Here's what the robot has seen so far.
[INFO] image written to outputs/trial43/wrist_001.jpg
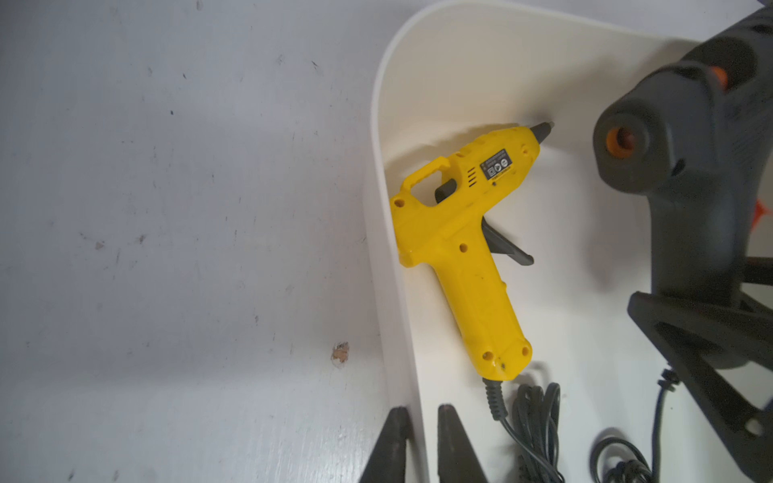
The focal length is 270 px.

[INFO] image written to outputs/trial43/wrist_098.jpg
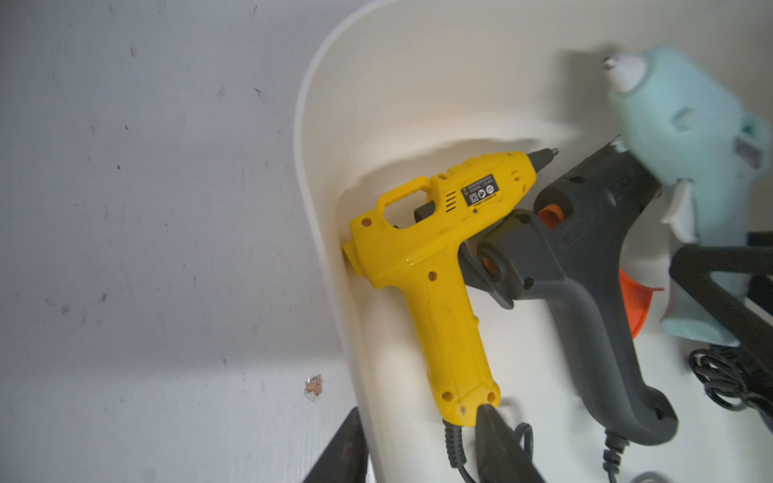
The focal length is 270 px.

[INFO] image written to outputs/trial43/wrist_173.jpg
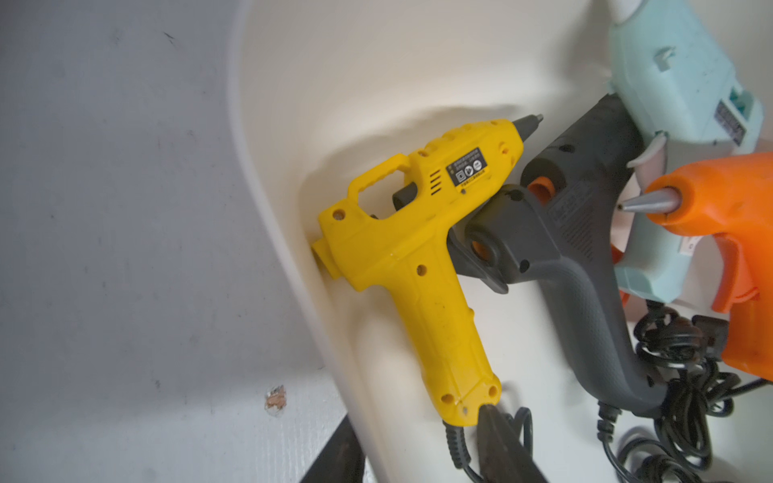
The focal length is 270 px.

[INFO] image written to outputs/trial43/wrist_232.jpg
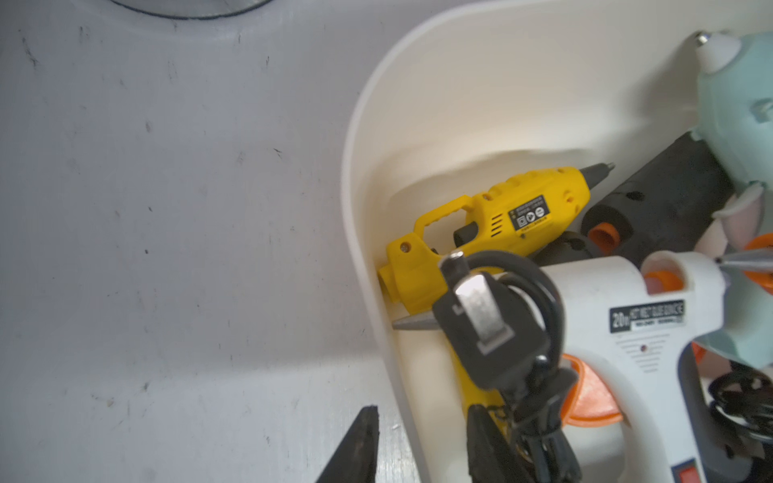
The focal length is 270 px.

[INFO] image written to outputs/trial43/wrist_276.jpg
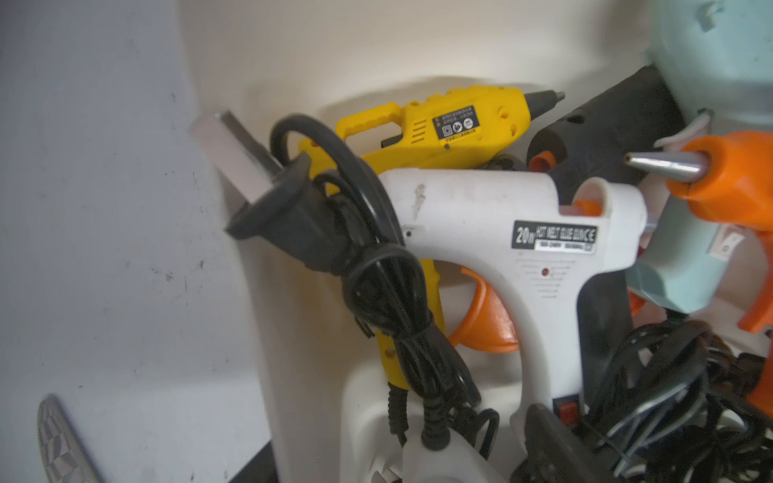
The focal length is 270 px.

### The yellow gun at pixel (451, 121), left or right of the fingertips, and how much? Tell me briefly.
Around 2.1 cm right.

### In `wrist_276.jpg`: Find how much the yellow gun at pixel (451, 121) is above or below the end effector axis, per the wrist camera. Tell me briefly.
Just 8.3 cm up.

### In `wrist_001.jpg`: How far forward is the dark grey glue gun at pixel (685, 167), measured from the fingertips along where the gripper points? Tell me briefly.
Around 4.4 cm to go.

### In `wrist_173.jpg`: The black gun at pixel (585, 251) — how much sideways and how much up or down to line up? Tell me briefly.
9.3 cm right and 2.7 cm up, then it's aligned.

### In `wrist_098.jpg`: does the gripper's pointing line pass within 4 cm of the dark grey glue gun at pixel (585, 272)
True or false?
False

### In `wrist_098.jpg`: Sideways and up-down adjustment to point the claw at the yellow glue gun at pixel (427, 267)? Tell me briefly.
About 1.4 cm right and 2.9 cm up.

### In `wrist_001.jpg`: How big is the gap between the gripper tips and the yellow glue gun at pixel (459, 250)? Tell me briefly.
roughly 7.8 cm

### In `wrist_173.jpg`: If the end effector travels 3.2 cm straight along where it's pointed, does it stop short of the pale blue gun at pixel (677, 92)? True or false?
True

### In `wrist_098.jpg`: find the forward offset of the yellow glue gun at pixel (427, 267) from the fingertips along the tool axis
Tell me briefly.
Around 3.8 cm forward.

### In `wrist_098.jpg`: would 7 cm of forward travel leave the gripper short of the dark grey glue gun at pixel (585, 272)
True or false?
False

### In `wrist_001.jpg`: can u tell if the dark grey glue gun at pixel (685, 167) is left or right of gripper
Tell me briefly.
Should be right.

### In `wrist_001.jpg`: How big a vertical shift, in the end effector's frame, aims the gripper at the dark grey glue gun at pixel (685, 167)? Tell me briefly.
It's 6.7 cm up.

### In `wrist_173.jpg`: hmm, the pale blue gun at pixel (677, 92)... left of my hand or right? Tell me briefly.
Right for the pale blue gun at pixel (677, 92).

